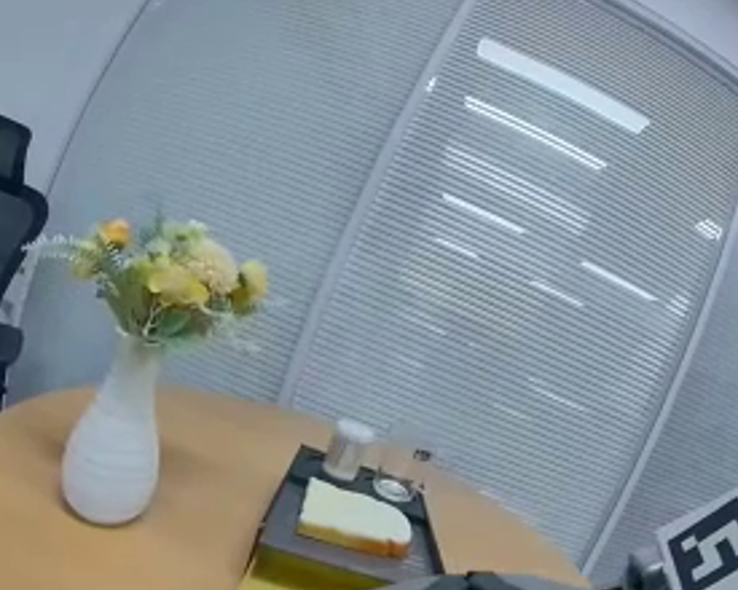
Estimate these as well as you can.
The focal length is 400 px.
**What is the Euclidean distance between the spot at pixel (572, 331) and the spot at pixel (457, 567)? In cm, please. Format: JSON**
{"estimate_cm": 81}

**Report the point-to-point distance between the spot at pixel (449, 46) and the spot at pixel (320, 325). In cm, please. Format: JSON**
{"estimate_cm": 95}

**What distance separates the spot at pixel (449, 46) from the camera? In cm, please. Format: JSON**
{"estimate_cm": 120}

